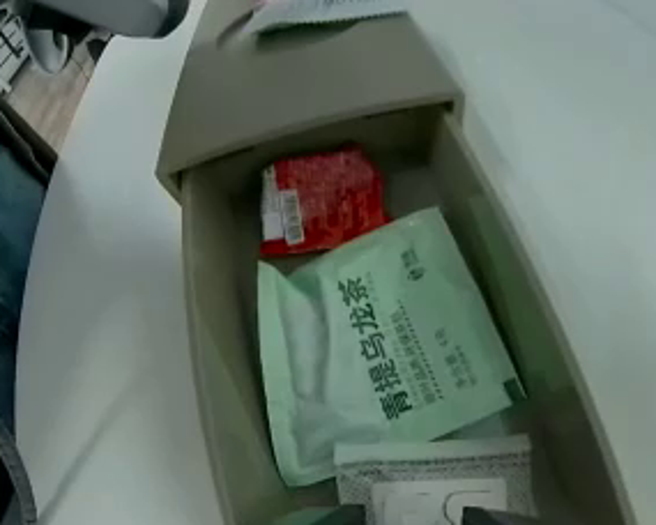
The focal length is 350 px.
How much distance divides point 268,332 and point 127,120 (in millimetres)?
283

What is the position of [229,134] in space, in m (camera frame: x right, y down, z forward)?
(-0.037, -0.047, 0.133)

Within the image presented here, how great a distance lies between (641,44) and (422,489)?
422mm

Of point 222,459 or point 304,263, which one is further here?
point 304,263

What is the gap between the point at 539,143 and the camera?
0.614 ft

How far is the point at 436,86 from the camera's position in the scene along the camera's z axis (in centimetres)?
12.3

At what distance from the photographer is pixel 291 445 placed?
0.123 m

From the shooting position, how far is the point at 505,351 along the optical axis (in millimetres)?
119

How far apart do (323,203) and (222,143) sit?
5.3 centimetres

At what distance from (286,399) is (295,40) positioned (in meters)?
0.163

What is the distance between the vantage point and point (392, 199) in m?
0.167

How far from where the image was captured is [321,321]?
13.7cm

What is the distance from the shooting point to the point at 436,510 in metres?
0.094

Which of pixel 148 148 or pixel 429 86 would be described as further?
pixel 148 148

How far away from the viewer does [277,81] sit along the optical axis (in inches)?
5.71

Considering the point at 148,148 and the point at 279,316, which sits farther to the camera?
the point at 148,148

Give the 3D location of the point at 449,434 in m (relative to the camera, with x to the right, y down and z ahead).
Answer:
(0.044, 0.064, 0.113)

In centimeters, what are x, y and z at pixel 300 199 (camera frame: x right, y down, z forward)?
(-1.3, -2.9, 16.6)

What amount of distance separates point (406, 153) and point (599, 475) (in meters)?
0.163

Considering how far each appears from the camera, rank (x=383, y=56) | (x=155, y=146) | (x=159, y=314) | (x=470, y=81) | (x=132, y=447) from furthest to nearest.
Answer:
(x=155, y=146) > (x=470, y=81) > (x=159, y=314) > (x=132, y=447) > (x=383, y=56)

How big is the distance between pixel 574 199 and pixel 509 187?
37mm

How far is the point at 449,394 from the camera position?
0.389ft

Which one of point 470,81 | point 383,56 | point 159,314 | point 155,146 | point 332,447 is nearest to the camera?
point 332,447
